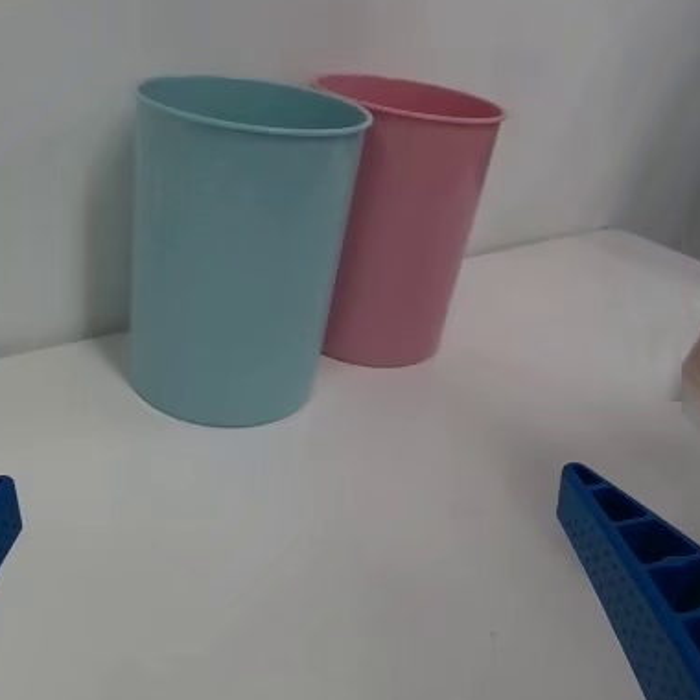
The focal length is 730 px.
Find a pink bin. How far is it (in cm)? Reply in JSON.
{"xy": [406, 221], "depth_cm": 56.4}
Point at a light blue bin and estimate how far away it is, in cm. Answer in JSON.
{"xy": [240, 249], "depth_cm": 45.6}
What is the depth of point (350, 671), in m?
0.345
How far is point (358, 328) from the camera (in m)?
0.608
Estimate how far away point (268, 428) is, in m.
0.522
